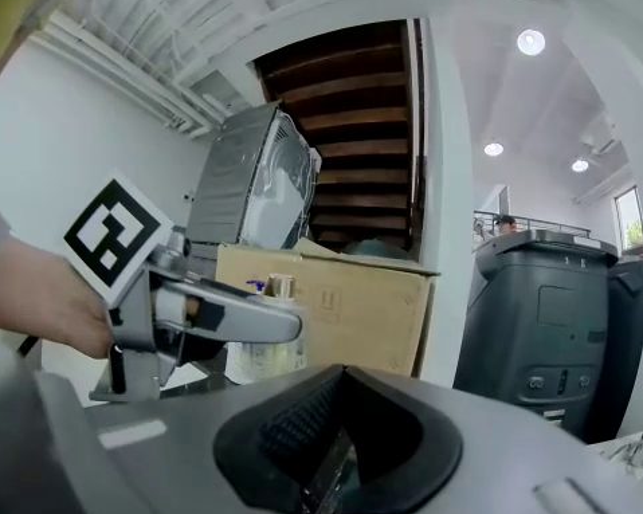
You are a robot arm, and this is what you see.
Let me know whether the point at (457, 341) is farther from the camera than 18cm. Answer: yep
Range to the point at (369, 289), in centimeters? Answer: 34.0cm
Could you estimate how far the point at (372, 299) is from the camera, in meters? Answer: 0.338m
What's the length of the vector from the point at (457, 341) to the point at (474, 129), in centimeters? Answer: 595.4cm
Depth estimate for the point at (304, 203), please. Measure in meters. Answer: 1.289m
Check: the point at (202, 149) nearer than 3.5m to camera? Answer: yep
